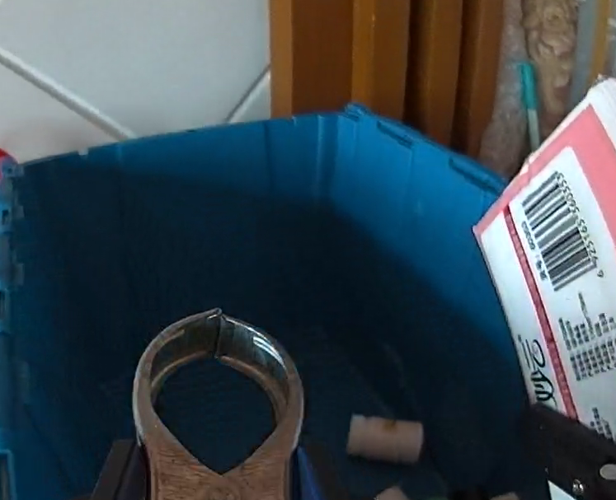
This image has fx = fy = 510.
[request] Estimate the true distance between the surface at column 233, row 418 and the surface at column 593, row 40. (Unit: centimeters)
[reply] Around 124.0 cm
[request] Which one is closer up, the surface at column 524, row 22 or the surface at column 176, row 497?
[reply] The surface at column 176, row 497
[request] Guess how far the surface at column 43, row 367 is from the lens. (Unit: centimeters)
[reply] Around 24.4 cm
